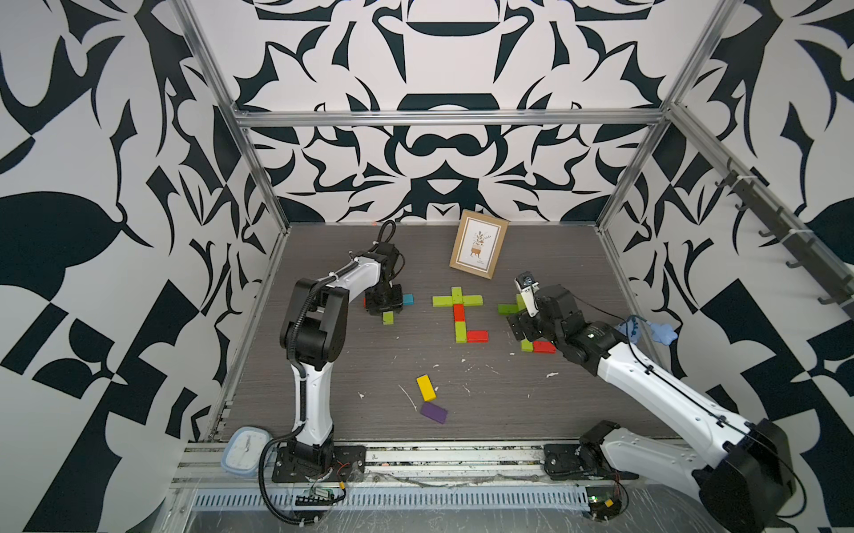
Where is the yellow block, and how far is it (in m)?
(425, 386), 0.859 m
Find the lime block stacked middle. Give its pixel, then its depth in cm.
(457, 293), 102.7 cm
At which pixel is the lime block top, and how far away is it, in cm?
(441, 301), 101.1 cm
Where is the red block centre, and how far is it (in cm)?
(459, 311), 101.2 cm
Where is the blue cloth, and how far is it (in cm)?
(630, 328), 86.3 cm
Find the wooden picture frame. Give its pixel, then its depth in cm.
(480, 241), 105.5 cm
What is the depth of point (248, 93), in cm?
90.0
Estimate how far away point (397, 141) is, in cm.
102.8
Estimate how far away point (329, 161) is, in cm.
107.4
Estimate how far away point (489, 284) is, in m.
1.066
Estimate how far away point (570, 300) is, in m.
0.610
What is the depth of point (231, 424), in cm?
81.9
